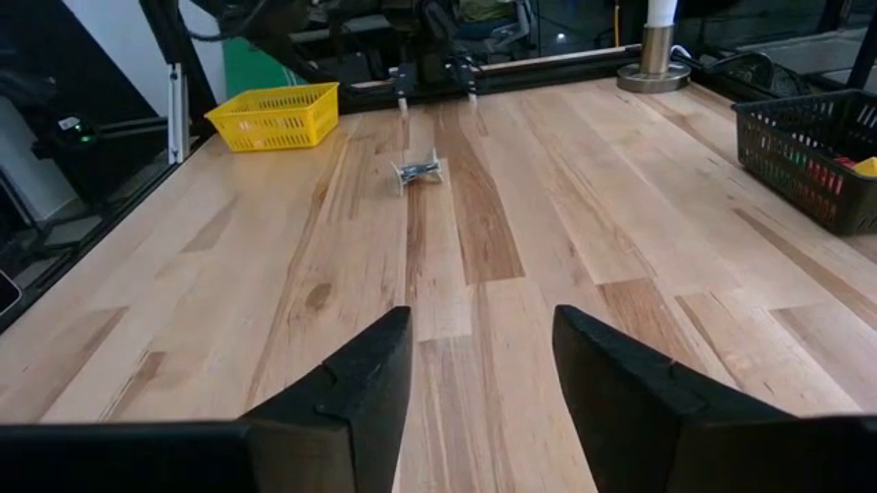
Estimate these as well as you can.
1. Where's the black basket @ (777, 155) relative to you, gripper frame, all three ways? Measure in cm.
Move the gripper 25.6 cm to the right, 0.2 cm up and 26.3 cm forward.
